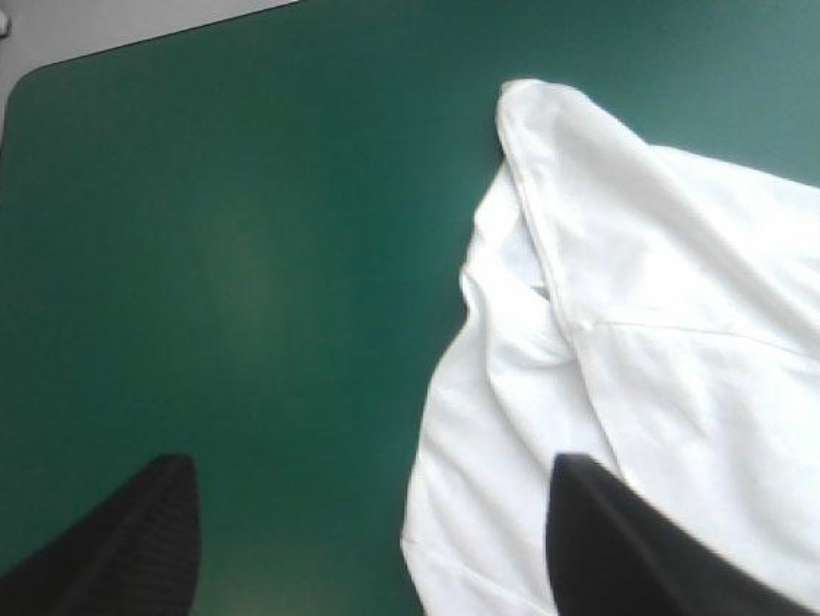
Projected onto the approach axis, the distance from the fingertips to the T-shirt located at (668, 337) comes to 24.9 centimeters.
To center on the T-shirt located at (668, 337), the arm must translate right.
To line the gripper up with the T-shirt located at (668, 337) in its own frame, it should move 15.7 centimeters to the right and 7.4 centimeters down.
